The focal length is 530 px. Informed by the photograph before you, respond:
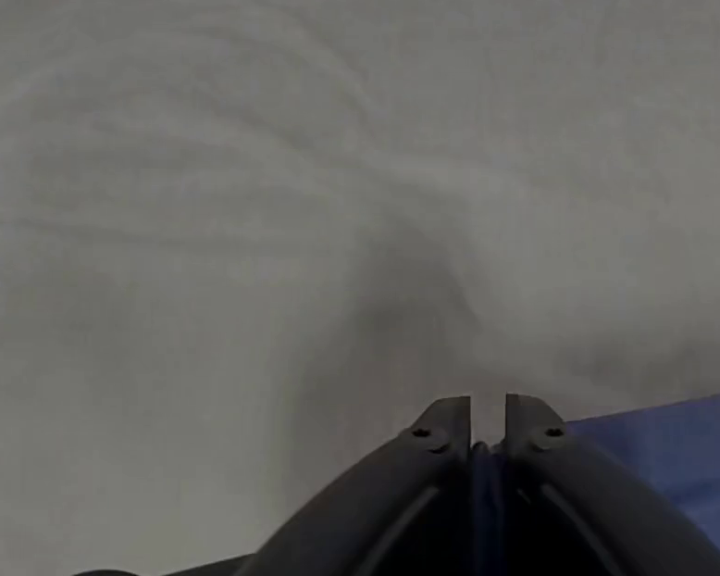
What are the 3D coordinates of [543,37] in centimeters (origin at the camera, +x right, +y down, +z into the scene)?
(15.5, -21.6, 40.0)

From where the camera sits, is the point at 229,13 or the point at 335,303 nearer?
the point at 335,303

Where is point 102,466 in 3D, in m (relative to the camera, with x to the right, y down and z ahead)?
(-0.135, 0.096, 0.252)

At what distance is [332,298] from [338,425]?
6.9cm

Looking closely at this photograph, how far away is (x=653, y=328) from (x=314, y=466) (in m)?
0.188

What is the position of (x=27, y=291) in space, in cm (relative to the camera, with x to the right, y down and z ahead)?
(-21.6, 1.3, 30.8)

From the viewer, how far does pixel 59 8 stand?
1.671ft

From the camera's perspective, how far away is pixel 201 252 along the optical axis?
311mm

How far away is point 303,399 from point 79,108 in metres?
0.315

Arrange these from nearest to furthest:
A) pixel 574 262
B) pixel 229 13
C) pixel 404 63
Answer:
1. pixel 574 262
2. pixel 404 63
3. pixel 229 13

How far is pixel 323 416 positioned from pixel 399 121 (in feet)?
0.675

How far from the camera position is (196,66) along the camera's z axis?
408mm

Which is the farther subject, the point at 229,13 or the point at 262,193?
the point at 229,13

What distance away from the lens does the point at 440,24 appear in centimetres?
41.8

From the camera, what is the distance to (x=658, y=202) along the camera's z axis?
297 millimetres

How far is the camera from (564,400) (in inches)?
9.63

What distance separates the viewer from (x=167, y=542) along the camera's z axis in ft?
0.760

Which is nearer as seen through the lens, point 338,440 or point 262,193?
point 338,440

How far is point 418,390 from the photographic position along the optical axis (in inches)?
10.13

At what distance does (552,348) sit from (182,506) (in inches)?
7.85

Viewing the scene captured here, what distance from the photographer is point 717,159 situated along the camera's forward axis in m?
0.309

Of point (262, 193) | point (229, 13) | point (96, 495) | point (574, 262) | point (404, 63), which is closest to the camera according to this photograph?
point (96, 495)

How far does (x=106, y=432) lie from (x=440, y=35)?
0.384 metres
